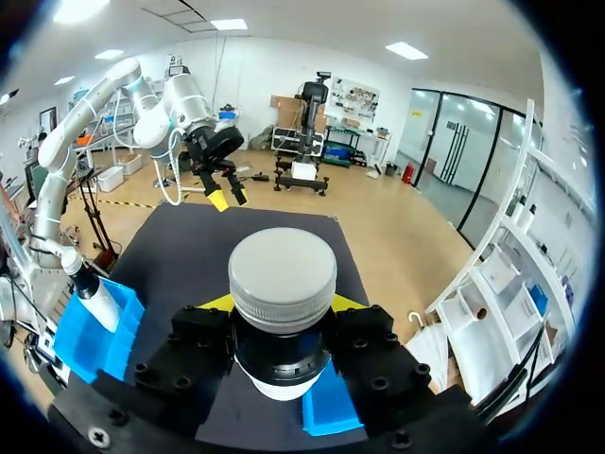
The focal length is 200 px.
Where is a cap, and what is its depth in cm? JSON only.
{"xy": [282, 269], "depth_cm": 7.7}
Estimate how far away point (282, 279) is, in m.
0.074
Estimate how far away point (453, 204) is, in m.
2.630
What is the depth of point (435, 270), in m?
1.691
